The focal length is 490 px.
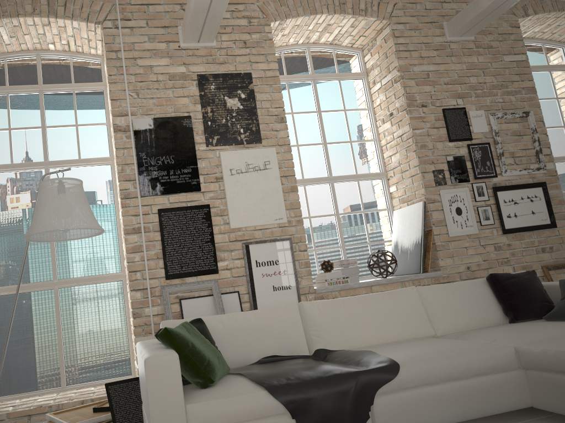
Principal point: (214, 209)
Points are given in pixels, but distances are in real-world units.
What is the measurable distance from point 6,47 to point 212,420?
4551mm

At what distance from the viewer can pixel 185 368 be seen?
2636mm

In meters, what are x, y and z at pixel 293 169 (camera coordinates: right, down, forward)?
(0.81, -0.40, 5.06)

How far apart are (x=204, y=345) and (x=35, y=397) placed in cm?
275

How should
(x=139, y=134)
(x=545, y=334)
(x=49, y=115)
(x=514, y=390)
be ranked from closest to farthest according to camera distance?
(x=514, y=390)
(x=545, y=334)
(x=139, y=134)
(x=49, y=115)

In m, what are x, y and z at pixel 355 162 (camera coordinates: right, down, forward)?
(1.71, -0.56, 5.99)

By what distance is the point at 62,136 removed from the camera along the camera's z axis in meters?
5.37

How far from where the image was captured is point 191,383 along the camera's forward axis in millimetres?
2842

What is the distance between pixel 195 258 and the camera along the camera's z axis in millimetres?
4664

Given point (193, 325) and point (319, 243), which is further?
point (319, 243)

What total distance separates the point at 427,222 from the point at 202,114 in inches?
106

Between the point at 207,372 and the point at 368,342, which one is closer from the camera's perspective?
the point at 207,372

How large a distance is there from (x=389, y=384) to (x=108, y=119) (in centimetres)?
402

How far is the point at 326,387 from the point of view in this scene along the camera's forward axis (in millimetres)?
2544

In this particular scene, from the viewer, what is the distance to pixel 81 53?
18.2 ft

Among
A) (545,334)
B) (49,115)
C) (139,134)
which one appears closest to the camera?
(545,334)

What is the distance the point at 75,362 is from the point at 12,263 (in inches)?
46.9

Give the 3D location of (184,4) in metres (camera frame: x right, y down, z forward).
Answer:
(-0.32, -2.16, 5.18)

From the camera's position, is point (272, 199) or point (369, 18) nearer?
point (272, 199)

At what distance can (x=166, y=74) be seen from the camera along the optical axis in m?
4.99

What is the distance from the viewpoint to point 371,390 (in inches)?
102

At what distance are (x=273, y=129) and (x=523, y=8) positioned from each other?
3.71 metres

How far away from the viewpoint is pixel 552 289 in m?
3.69
